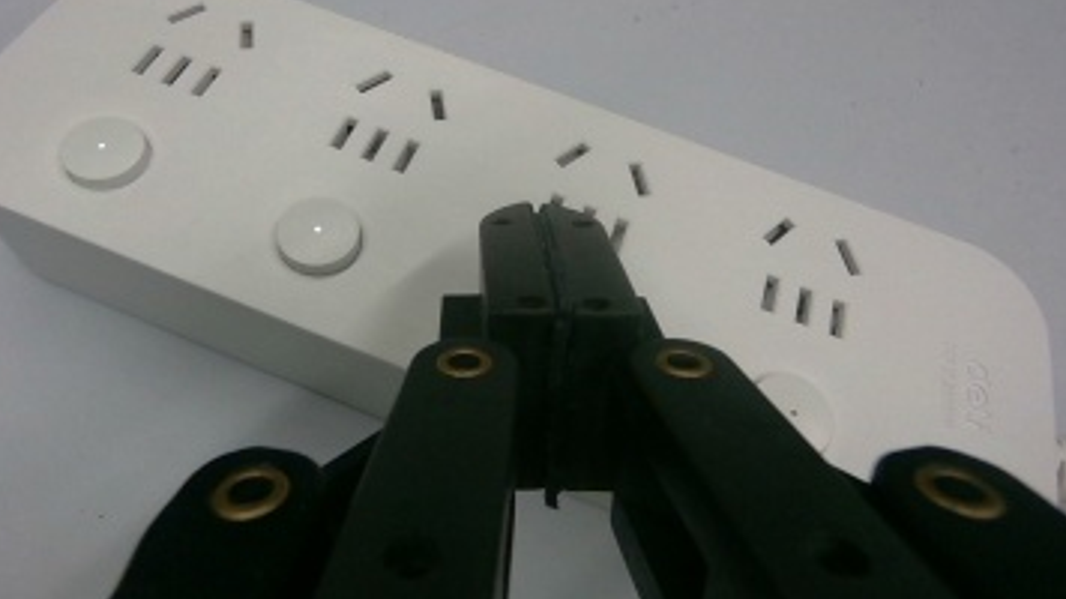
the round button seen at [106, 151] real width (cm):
1.5
